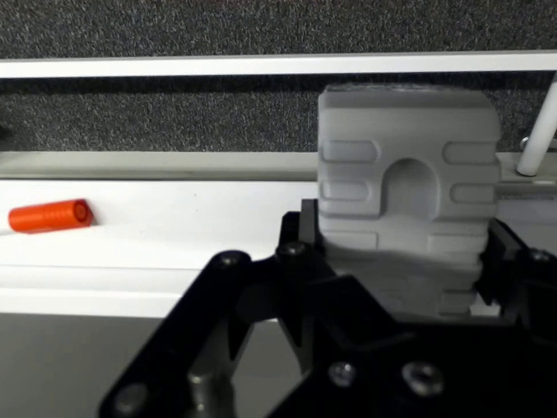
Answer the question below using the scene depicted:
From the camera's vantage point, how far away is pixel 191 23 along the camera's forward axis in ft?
2.959

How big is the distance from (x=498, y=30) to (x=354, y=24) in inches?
10.99

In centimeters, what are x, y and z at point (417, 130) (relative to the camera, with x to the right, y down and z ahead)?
(4.1, -2.3, 12.5)

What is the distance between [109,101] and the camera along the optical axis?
1011mm

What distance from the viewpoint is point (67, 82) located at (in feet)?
3.253

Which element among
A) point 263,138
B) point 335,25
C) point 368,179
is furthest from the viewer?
point 263,138

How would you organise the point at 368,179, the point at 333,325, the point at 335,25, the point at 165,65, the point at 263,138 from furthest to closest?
the point at 263,138, the point at 335,25, the point at 165,65, the point at 368,179, the point at 333,325

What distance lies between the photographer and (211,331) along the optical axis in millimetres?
92

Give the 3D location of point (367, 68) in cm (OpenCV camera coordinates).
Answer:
(14.4, -22.8, 68.1)

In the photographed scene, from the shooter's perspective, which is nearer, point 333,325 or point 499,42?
point 333,325

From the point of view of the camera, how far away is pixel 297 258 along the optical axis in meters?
0.121

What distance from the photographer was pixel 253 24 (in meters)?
0.889

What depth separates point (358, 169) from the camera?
0.129 metres

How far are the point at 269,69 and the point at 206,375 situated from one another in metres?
0.682

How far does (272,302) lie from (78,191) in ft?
0.612

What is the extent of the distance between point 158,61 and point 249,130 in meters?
0.335

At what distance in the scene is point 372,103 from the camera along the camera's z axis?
12.8 cm

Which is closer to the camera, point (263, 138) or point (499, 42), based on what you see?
point (499, 42)

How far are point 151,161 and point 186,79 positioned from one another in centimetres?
22.1

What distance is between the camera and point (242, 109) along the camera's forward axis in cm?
99.9

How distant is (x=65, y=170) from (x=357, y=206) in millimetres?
1044

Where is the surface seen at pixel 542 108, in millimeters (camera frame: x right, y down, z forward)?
(509, -194, 798)
